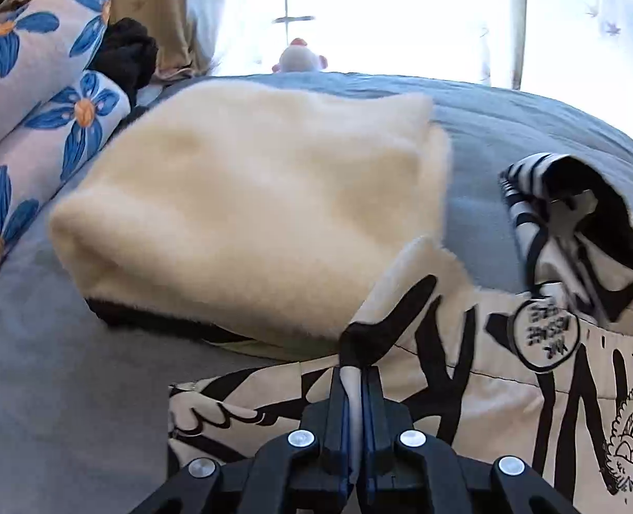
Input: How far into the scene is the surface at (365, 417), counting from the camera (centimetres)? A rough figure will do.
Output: 8 cm
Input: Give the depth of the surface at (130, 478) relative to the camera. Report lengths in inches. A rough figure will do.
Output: 5 in
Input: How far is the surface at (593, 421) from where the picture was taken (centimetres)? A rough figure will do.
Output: 11 cm
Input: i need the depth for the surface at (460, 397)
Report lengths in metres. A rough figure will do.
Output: 0.12 m
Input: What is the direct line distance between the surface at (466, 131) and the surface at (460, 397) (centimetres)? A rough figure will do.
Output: 43 cm
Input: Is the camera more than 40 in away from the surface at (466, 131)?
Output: no
